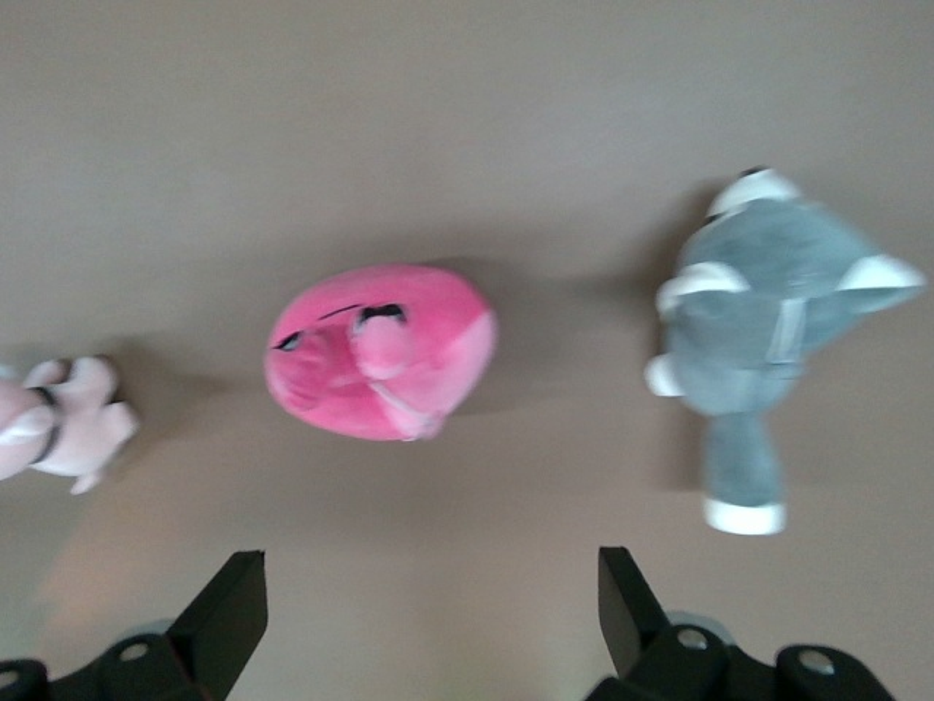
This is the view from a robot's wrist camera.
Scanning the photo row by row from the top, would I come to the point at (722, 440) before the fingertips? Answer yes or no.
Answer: Yes.
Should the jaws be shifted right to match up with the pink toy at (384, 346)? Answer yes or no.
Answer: no
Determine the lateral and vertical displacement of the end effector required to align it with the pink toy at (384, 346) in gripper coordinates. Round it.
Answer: Shift 0.04 meters to the left and 0.04 meters up.
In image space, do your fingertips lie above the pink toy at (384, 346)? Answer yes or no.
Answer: No.
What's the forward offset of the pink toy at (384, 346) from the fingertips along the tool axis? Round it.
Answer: 0.21 meters along the approach axis.
